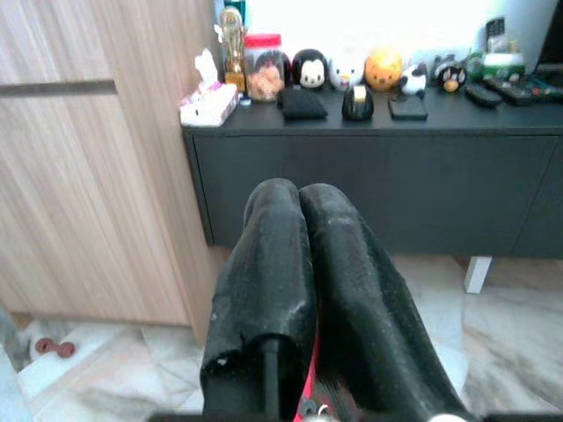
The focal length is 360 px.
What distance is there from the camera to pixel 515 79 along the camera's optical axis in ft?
3.05

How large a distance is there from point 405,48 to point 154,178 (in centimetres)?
79.4

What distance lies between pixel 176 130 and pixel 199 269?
1.183 feet

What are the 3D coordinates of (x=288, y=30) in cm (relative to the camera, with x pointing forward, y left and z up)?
(102.9, -2.5, 50.8)

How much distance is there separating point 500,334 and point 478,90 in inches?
25.06

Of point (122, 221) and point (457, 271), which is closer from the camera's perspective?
point (122, 221)

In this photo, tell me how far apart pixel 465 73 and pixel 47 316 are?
132.5 centimetres

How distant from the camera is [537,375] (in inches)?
32.99

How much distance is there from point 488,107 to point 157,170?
745mm

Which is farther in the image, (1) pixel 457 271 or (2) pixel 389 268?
(1) pixel 457 271

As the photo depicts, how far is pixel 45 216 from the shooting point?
0.77m

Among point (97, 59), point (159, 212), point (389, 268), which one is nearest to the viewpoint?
point (389, 268)

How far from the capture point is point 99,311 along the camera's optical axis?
3.073 ft

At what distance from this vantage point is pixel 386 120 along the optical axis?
31.06 inches

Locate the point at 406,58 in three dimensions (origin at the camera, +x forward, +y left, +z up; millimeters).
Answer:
(1031, -369, 428)

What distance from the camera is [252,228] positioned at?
6.9 cm

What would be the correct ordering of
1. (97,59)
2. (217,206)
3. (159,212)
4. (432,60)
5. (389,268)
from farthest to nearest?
(432,60) > (217,206) > (159,212) > (97,59) > (389,268)

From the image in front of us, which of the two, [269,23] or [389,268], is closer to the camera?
[389,268]

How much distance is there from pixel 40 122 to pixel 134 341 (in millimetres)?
632

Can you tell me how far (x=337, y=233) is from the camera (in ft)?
0.22

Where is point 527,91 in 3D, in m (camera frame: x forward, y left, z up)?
(0.838, -0.588, 0.269)

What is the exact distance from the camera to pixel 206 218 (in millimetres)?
922

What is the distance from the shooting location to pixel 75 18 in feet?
1.74
